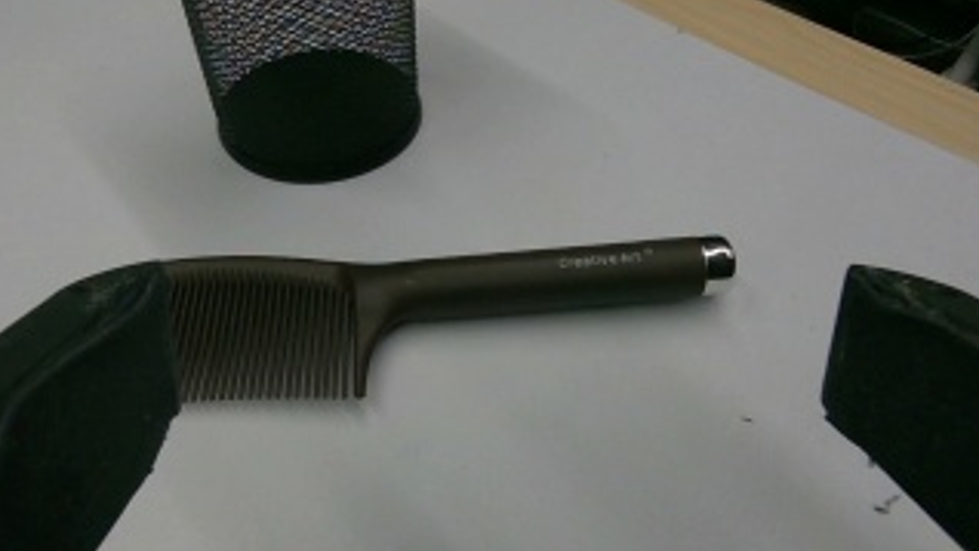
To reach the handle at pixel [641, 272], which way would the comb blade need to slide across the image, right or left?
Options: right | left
right
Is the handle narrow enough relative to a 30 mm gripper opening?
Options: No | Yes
Yes
